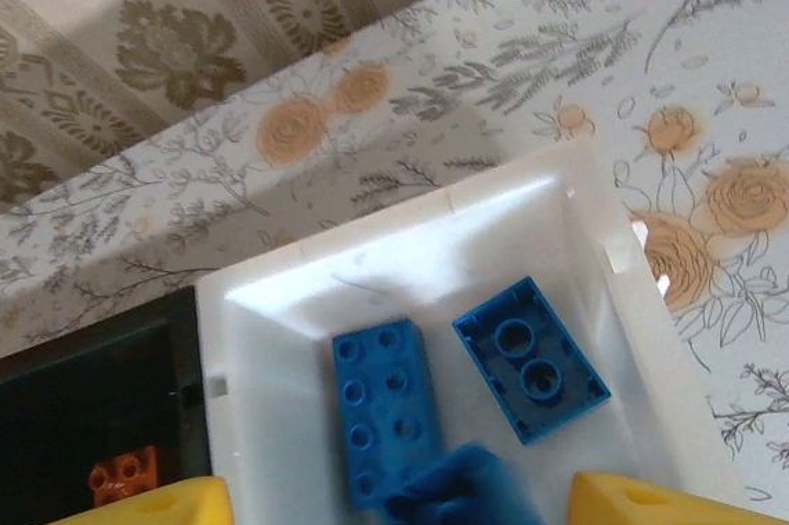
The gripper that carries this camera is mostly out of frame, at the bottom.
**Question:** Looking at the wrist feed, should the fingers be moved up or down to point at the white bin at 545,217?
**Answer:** up

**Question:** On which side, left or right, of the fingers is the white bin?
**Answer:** right

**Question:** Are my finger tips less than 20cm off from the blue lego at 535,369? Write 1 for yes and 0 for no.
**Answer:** 1

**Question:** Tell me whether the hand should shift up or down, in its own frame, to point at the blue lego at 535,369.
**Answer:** down

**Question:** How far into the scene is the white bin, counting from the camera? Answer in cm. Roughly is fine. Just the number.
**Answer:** 15

